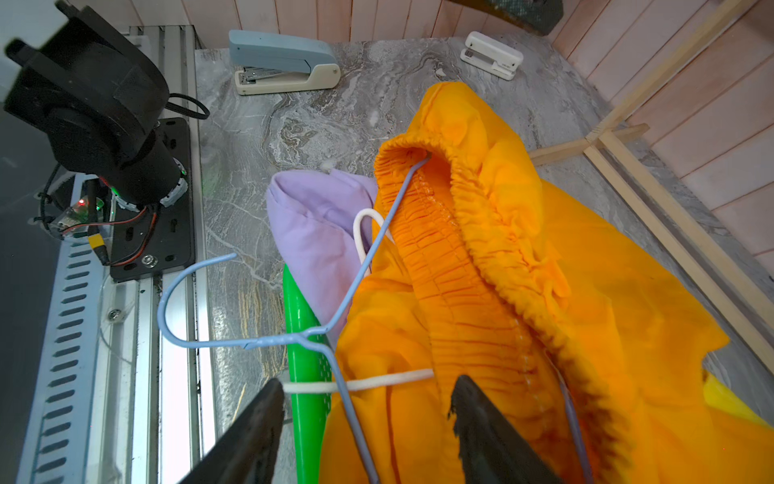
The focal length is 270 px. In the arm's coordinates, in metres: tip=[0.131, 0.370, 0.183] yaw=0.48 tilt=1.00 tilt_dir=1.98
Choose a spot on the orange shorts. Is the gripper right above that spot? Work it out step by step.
Orange shorts: at (523, 293)
Going straight down, the gripper lands at: (349, 403)
Offset right in the image ≈ 0.081 m
Offset up in the image ≈ 0.045 m
Image right, in the arm's axes = (cos(yaw), sin(yaw)) = (cos(0.48), sin(0.48)) = (0.887, 0.462)
Image up, in the arm's axes = (-sin(yaw), cos(yaw)) = (-0.462, 0.887)
Move = offset right × image right + offset up × image up = 0.081 × (0.887, 0.462) + 0.045 × (-0.462, 0.887) = (0.051, 0.077) m
Goal = tip + move = (0.131, 0.370) + (0.051, 0.077) = (0.182, 0.447) m
Distance to move = √(0.051² + 0.077²) = 0.092 m
Lined up (within 0.02 m)? 0.092 ≥ 0.02, so no
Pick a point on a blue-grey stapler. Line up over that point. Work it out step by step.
Blue-grey stapler: at (285, 63)
Going straight down, the gripper lands at: (349, 403)
Offset right in the image ≈ -0.113 m
Offset up in the image ≈ 0.381 m
Image right, in the arm's axes = (cos(yaw), sin(yaw)) = (cos(0.48), sin(0.48)) = (0.887, 0.462)
Image up, in the arm's axes = (-sin(yaw), cos(yaw)) = (-0.462, 0.887)
Move = offset right × image right + offset up × image up = -0.113 × (0.887, 0.462) + 0.381 × (-0.462, 0.887) = (-0.276, 0.286) m
Goal = tip + move = (0.131, 0.370) + (-0.276, 0.286) = (-0.145, 0.656) m
Distance to move = √((-0.276)² + 0.286²) = 0.397 m
Already lined up (within 0.02 m)? 0.397 ≥ 0.02, so no
